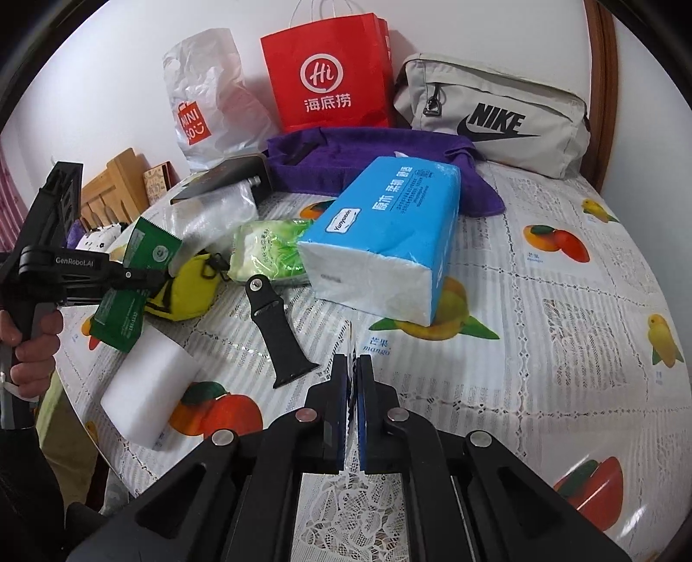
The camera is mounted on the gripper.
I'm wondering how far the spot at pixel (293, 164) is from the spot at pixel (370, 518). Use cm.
46.7 cm.
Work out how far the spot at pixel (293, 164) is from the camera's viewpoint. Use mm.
407 mm.
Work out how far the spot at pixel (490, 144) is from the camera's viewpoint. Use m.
0.342 m.
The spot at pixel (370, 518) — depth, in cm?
9.6 cm.
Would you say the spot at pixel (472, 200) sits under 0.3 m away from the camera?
Yes.
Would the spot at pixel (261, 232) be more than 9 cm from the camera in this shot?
Yes.
